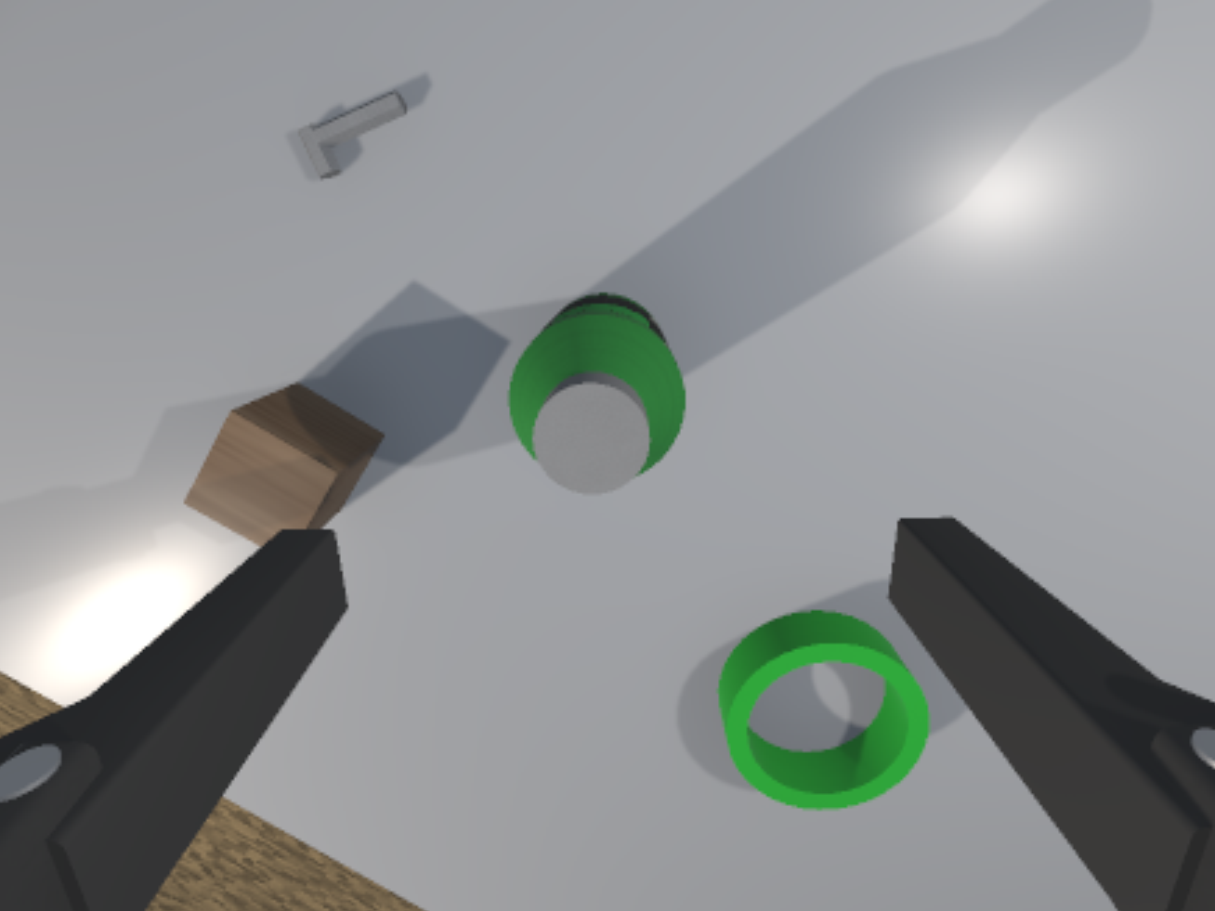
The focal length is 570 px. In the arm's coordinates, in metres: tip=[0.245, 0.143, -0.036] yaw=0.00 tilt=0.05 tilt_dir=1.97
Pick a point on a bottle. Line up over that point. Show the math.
Bottle: at (597, 410)
Spot straight below the gripper: (617, 441)
Gap right in the picture ≈ -0.004 m
Gap up in the picture ≈ 0.008 m
Picture right, in the arm's axes = (cos(yaw), sin(yaw)) = (cos(0.00), sin(0.00)) = (1.000, 0.000)
Picture up, in the arm's axes = (-sin(yaw), cos(yaw)) = (0.000, 1.000)
Move = gap right × picture right + gap up × picture up = -0.004 × (1.000, 0.000) + 0.008 × (0.000, 1.000) = (-0.004, 0.008) m
Goal = tip + move = (0.245, 0.143) + (-0.004, 0.008) = (0.241, 0.151) m
Length of the move = √((-0.004)² + 0.008²) = 0.009 m
Lined up before moving (within 0.02 m)? 0.009 < 0.02, so yes
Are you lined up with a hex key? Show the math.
Hex key: at (349, 129)
Spot straight below the gripper: (617, 441)
Gap right in the picture ≈ -0.107 m
Gap up in the picture ≈ 0.097 m
Picture right, in the arm's axes = (cos(yaw), sin(yaw)) = (cos(0.00), sin(0.00)) = (1.000, 0.000)
Picture up, in the arm's axes = (-sin(yaw), cos(yaw)) = (0.000, 1.000)
Move = gap right × picture right + gap up × picture up = -0.107 × (1.000, 0.000) + 0.097 × (0.000, 1.000) = (-0.107, 0.097) m
Goal = tip + move = (0.245, 0.143) + (-0.107, 0.097) = (0.138, 0.240) m
Length of the move = √((-0.107)² + 0.097²) = 0.144 m
Lined up (within 0.02 m)? 0.144 ≥ 0.02, so no
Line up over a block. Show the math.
Block: at (282, 463)
Spot straight below the gripper: (617, 441)
Gap right in the picture ≈ -0.132 m
Gap up in the picture ≈ -0.031 m
Picture right, in the arm's axes = (cos(yaw), sin(yaw)) = (cos(0.00), sin(0.00)) = (1.000, 0.000)
Picture up, in the arm's axes = (-sin(yaw), cos(yaw)) = (0.000, 1.000)
Move = gap right × picture right + gap up × picture up = -0.132 × (1.000, 0.000) + (-0.031) × (0.000, 1.000) = (-0.132, -0.031) m
Goal = tip + move = (0.245, 0.143) + (-0.132, -0.031) = (0.113, 0.112) m
Length of the move = √((-0.132)² + (-0.031)²) = 0.136 m
Lined up before moving (within 0.02 m)? 0.136 ≥ 0.02, so no
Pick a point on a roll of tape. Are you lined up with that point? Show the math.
Roll of tape: at (840, 764)
Spot straight below the gripper: (617, 441)
Gap right in the picture ≈ 0.110 m
Gap up in the picture ≈ -0.215 m
Picture right, in the arm's axes = (cos(yaw), sin(yaw)) = (cos(0.00), sin(0.00)) = (1.000, 0.000)
Picture up, in the arm's axes = (-sin(yaw), cos(yaw)) = (0.000, 1.000)
Move = gap right × picture right + gap up × picture up = 0.110 × (1.000, 0.000) + (-0.215) × (0.000, 1.000) = (0.110, -0.215) m
Goal = tip + move = (0.245, 0.143) + (0.110, -0.215) = (0.355, -0.072) m
Length of the move = √(0.110² + (-0.215)²) = 0.242 m
Lined up (within 0.02 m)? 0.242 ≥ 0.02, so no
